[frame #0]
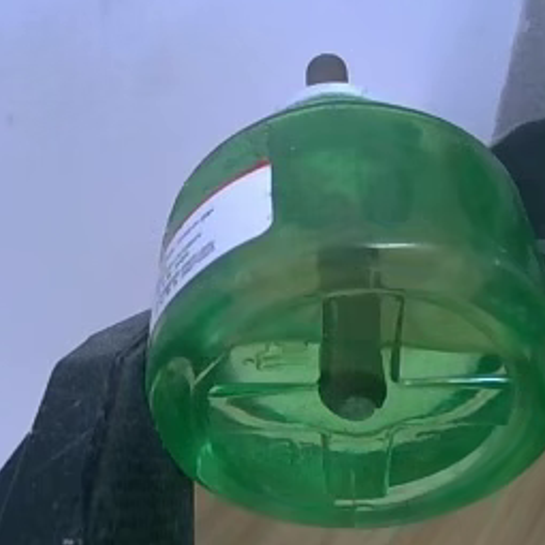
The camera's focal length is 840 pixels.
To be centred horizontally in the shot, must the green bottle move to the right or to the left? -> left
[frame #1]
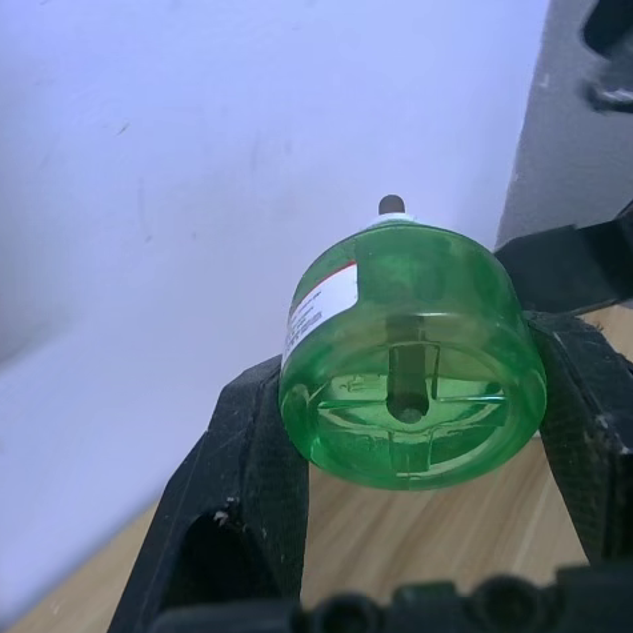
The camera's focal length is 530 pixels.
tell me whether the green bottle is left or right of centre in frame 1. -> right
